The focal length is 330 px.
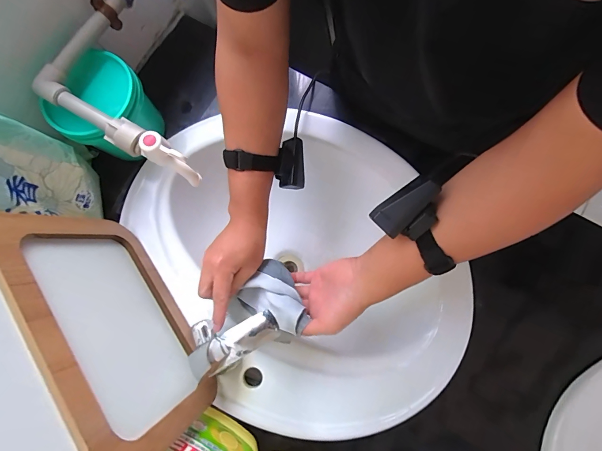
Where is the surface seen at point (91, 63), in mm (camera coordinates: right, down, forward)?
(-290, -225, 451)

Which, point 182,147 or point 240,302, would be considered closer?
point 240,302

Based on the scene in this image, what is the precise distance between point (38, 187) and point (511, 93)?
54.9cm

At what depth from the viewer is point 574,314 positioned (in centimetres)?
48.7

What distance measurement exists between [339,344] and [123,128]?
41.8cm

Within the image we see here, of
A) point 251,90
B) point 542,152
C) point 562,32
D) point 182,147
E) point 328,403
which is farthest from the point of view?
point 182,147

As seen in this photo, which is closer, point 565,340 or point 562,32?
point 562,32

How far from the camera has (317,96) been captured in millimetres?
562

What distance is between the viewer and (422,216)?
33.2 cm

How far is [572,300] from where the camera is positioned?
48.9 cm

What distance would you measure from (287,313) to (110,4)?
18.75 inches

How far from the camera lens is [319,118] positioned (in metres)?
0.54

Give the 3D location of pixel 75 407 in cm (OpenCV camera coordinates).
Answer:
(-19.6, 15.8, 29.6)

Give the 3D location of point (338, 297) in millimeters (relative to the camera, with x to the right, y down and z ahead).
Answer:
(45, 86, 403)

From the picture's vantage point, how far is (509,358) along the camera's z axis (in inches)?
19.10

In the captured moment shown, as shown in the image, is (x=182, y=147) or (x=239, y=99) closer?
(x=239, y=99)

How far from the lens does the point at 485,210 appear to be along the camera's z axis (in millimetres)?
312

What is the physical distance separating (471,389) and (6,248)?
582 mm

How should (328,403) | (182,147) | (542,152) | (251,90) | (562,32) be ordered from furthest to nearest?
(182,147) > (328,403) > (251,90) > (542,152) > (562,32)

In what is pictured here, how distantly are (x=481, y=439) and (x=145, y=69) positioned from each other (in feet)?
2.57

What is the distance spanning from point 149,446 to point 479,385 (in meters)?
0.42

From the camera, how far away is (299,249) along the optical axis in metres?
0.64

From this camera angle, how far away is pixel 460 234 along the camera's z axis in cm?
32.9
